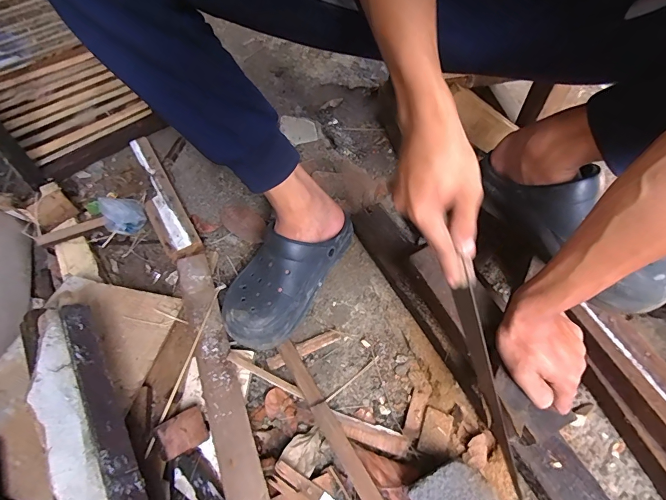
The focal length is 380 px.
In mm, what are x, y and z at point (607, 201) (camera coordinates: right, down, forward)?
(226, -40, 315)

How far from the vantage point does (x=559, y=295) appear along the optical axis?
0.359 metres

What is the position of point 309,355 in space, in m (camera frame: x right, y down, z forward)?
(-0.034, 0.155, 0.557)

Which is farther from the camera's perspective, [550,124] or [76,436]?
[550,124]

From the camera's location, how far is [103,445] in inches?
14.90

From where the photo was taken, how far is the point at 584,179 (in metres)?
0.433

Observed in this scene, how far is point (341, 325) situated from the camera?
0.589m

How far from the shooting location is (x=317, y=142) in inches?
31.11

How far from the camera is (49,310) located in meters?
0.440

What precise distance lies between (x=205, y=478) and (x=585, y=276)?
47.1 centimetres

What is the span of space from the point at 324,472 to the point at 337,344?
166mm

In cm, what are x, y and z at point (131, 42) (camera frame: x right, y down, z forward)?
(-19.8, -20.4, 37.4)

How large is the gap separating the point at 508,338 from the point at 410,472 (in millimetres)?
222

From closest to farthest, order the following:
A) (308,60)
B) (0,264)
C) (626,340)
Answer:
1. (626,340)
2. (0,264)
3. (308,60)

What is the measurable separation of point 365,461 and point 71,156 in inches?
29.15

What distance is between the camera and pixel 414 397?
1.788ft

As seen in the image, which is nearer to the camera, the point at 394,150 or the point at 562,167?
the point at 562,167

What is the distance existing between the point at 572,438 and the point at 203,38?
0.673 metres

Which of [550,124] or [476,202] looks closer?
[476,202]

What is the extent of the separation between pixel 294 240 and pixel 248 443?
26.7 centimetres

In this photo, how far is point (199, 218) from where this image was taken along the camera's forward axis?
0.688 meters

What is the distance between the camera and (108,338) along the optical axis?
504mm

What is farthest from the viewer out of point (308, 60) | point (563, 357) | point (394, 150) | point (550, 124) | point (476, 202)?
point (308, 60)
